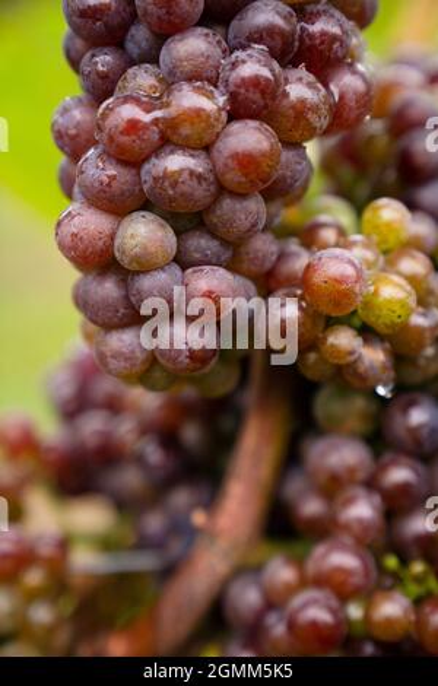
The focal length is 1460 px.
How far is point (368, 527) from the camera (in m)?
0.357
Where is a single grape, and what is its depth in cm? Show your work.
Pixel: (180, 180)
Edge pixels: (142, 167), (218, 191)
Span in the image = √((218 - 142)² + (191 - 167)²) = 80 px
Physical span ≈ 1.7 cm
Depth = focal length · physical span / span in the image = 1460 · 1.7 / 80 = 31.0 cm
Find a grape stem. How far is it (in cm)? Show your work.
Pixel: (222, 521)
Edge pixels: (155, 653), (286, 372)
Span in the image = √((286 - 155)² + (653 - 372)²) = 310 px
Physical span ≈ 8.0 cm
Depth = focal length · physical span / span in the image = 1460 · 8.0 / 310 = 37.7 cm
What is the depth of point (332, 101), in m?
0.322
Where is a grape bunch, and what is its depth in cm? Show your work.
Pixel: (137, 451)
Edge pixels: (48, 390), (210, 499)
Span in the image = √((210 - 48)² + (499 - 390)²) = 195 px
Physical span ≈ 5.7 cm
Depth = focal length · physical span / span in the image = 1460 · 5.7 / 195 = 42.7 cm
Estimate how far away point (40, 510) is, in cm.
45.2
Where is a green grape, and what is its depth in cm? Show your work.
Pixel: (387, 304)
Edge pixels: (378, 332), (396, 275)
Span in the image = √((396 - 378)² + (332 - 275)²) = 60 px
Physical span ≈ 1.3 cm
Depth = focal length · physical span / span in the image = 1460 · 1.3 / 60 = 31.6 cm
